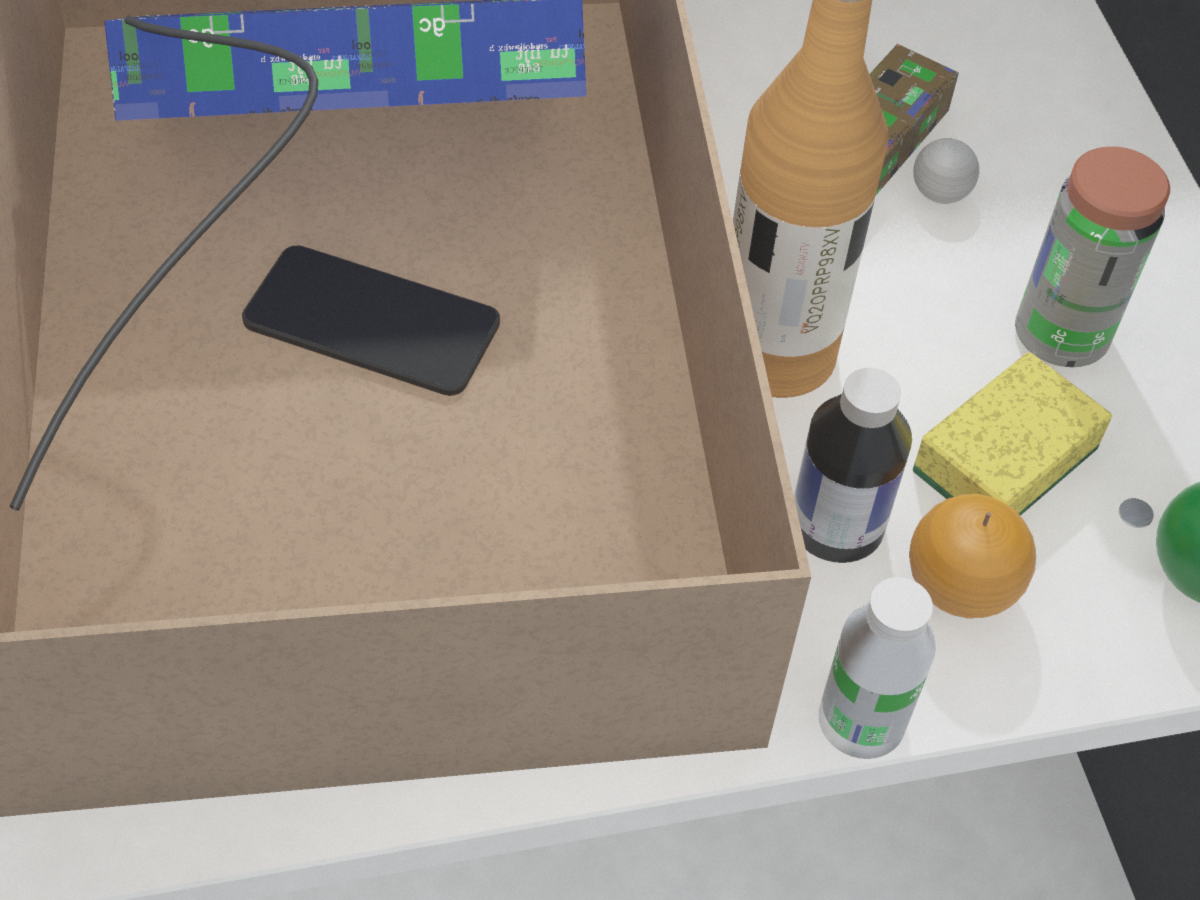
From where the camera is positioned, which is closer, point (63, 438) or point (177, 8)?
point (63, 438)

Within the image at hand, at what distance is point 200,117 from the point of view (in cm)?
119.9

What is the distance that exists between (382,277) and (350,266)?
0.022 m

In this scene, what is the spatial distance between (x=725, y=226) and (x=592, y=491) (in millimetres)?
187

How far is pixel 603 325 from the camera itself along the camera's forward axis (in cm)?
110.6

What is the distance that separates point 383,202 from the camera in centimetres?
116.0

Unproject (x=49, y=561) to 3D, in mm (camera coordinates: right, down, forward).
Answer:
(-306, 62, 988)

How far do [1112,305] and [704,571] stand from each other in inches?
11.54

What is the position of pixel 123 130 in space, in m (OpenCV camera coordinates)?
(-0.318, -0.213, 1.189)

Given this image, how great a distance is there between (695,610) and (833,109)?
276 mm

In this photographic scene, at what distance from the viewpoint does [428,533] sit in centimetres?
100.9

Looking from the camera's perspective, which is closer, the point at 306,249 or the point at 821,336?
the point at 821,336

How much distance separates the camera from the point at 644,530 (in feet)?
3.335

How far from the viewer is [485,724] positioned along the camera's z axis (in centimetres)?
88.3

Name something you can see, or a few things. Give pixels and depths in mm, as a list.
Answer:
- coin (1136, 513): 1039 mm
- box (350, 58): 1037 mm

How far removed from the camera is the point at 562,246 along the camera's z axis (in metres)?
1.143

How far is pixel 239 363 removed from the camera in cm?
107.6

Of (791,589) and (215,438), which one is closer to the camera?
(791,589)
